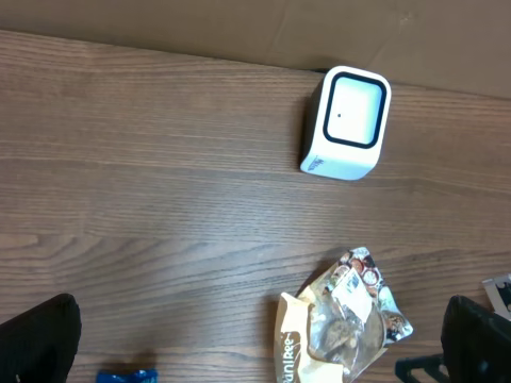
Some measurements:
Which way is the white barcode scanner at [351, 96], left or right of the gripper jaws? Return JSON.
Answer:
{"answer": "right"}
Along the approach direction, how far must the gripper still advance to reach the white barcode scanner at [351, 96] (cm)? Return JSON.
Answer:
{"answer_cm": 35.4}
